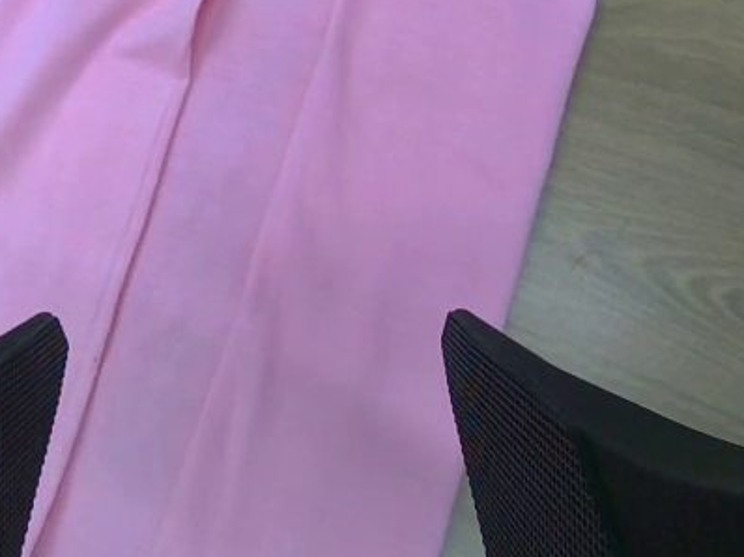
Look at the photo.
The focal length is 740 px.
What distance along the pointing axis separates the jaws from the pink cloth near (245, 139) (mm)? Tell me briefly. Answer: 135 mm.
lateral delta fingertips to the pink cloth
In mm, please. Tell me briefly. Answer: 6 mm to the left, roughly.
